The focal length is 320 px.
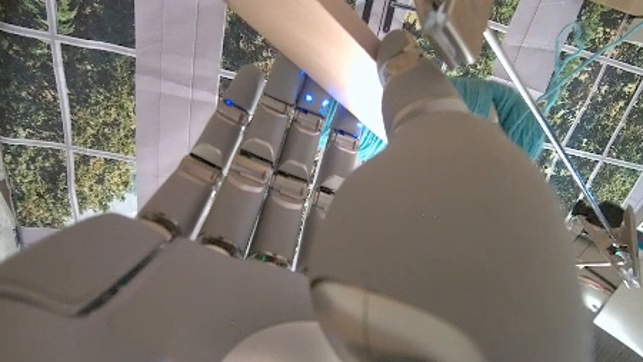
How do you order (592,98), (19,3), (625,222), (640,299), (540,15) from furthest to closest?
(592,98), (540,15), (19,3), (625,222), (640,299)

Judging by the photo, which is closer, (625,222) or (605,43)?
(625,222)

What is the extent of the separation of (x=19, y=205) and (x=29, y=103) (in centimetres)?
22.7

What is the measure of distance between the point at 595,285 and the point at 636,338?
46mm

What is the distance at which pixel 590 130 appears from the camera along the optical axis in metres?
0.823

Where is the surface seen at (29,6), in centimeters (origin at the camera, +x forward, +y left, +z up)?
(50.8, 48.5, 26.6)

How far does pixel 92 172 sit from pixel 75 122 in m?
0.101

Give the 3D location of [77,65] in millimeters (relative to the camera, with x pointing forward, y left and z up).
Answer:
(563, 445, 195)

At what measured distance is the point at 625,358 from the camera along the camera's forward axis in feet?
5.556

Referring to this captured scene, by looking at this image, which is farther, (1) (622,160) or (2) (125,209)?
(1) (622,160)

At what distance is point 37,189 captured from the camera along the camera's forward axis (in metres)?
0.648

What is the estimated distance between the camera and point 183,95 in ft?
2.029

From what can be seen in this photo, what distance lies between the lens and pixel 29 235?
690 millimetres

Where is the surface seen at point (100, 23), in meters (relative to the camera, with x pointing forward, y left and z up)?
(0.543, 0.388, 0.254)

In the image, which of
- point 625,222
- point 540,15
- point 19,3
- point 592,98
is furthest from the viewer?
point 592,98

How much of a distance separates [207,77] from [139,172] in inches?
9.68

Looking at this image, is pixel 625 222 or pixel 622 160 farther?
pixel 622 160

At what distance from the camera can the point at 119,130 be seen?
62.6 cm

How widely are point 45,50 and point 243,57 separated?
0.341 meters

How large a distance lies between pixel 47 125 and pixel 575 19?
1102 mm

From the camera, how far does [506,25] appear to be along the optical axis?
679mm

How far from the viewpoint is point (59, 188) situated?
25.77 inches

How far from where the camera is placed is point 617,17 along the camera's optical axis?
724mm
